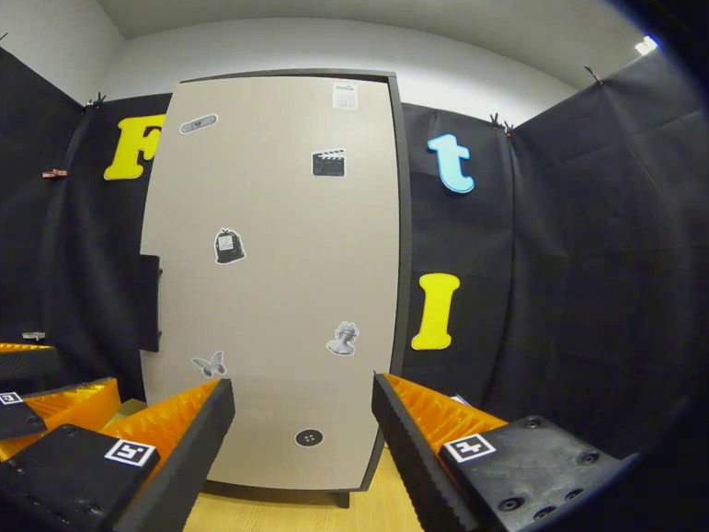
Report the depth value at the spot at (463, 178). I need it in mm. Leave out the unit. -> 805
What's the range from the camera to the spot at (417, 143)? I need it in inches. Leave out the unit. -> 32.2
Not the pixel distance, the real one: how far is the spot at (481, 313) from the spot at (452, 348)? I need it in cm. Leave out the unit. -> 13.5
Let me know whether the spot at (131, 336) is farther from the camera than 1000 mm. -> No.
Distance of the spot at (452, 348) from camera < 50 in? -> Yes.
